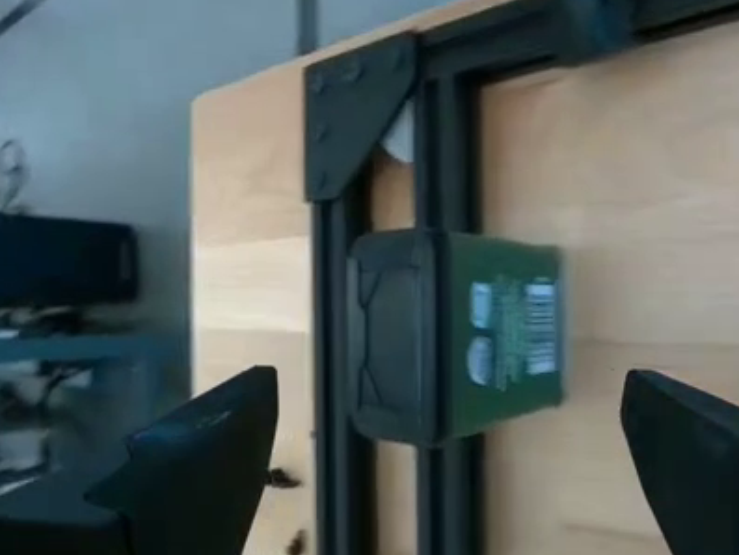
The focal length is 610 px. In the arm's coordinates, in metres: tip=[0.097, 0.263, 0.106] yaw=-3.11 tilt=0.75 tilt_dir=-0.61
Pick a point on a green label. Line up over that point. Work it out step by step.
Green label: at (455, 334)
Spot straight below the gripper: (622, 370)
Offset right in the picture ≈ -0.023 m
Offset up in the picture ≈ 0.013 m
Picture right, in the arm's axes = (cos(yaw), sin(yaw)) = (cos(-3.11), sin(-3.11)) = (-1.000, -0.032)
Picture up, in the arm's axes = (-sin(yaw), cos(yaw)) = (0.032, -1.000)
Move = offset right × picture right + offset up × picture up = -0.023 × (-1.000, -0.032) + 0.013 × (0.032, -1.000) = (0.023, -0.012) m
New position = tip + move = (0.097, 0.263) + (0.023, -0.012) = (0.120, 0.251) m
Distance to move = √(0.023² + (-0.012)²) = 0.026 m
Lined up before moving (within 0.02 m)? 0.026 ≥ 0.02, so no
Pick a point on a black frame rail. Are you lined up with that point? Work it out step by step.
Black frame rail: at (443, 82)
Spot straight below the gripper: (622, 370)
Offset right in the picture ≈ -0.057 m
Offset up in the picture ≈ 0.108 m
Picture right, in the arm's axes = (cos(yaw), sin(yaw)) = (cos(-3.11), sin(-3.11)) = (-1.000, -0.032)
Picture up, in the arm's axes = (-sin(yaw), cos(yaw)) = (0.032, -1.000)
Move = offset right × picture right + offset up × picture up = -0.057 × (-1.000, -0.032) + 0.108 × (0.032, -1.000) = (0.060, -0.106) m
New position = tip + move = (0.097, 0.263) + (0.060, -0.106) = (0.157, 0.157) m
Distance to move = √(0.060² + (-0.106)²) = 0.122 m
Lined up (within 0.02 m)? 0.122 ≥ 0.02, so no
